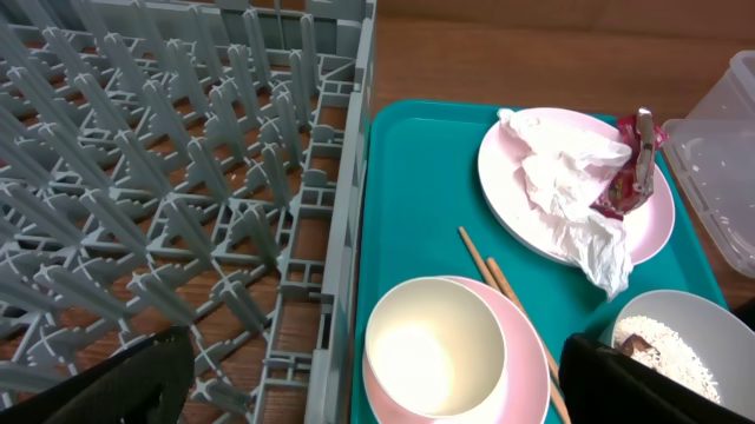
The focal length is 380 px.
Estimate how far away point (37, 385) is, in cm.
20.9
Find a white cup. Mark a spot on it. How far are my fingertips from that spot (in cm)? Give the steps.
Where the fingertips would meet: pixel (374, 348), depth: about 9.5 cm
White cup: pixel (433, 339), depth: about 21.3 cm
Forward = object depth - fingertip depth = 21.3 - 9.5 = 11.8 cm
Right of the fingertips: about 3.1 cm
Down from the fingertips: about 3.7 cm
Straight-line distance = sqrt(forward^2 + right^2 + down^2) = sqrt(11.8^2 + 3.1^2 + 3.7^2) = 12.7 cm
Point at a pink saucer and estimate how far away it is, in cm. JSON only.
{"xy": [533, 382], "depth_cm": 24.2}
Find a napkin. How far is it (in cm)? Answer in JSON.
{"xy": [572, 151], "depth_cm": 36.4}
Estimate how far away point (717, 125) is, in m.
0.361
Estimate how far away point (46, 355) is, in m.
0.253
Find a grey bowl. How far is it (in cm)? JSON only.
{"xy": [714, 333], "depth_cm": 28.1}
